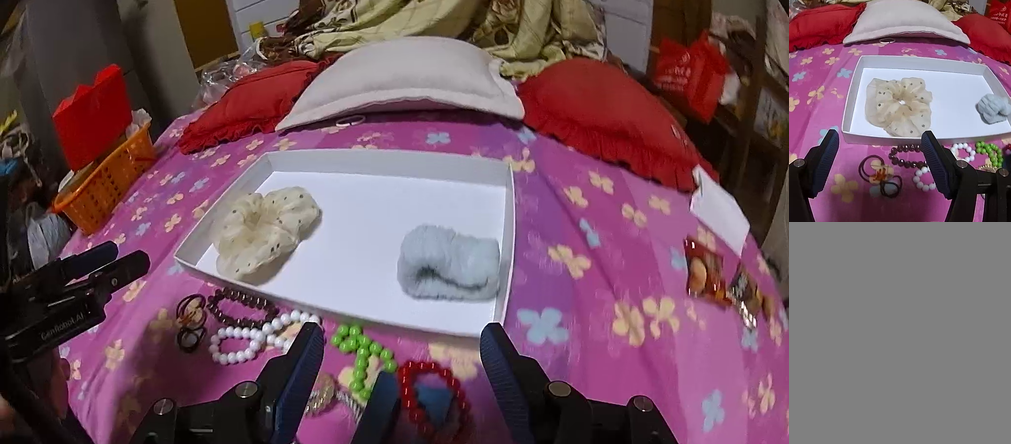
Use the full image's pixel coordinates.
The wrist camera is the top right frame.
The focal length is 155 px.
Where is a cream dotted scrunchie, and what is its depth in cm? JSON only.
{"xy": [898, 106], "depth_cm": 24.2}
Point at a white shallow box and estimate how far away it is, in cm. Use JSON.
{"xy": [856, 72], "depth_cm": 31.5}
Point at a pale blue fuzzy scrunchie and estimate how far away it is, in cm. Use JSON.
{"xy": [993, 109], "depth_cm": 22.4}
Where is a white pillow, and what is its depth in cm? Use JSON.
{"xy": [901, 20], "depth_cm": 44.0}
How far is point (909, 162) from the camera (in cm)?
20.0
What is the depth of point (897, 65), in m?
0.36
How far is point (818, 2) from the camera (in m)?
0.73
